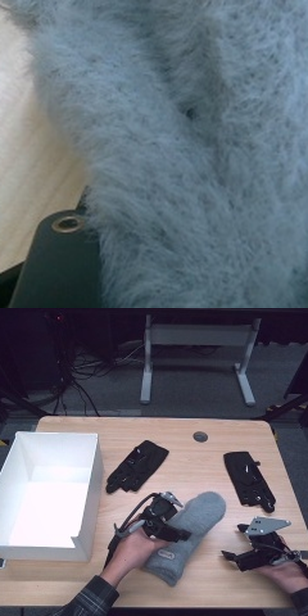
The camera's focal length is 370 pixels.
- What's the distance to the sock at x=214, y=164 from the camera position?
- 72 millimetres
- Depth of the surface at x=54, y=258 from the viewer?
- 67 millimetres
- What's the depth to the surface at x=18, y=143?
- 145 millimetres
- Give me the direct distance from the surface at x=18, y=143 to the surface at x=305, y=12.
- 111 millimetres
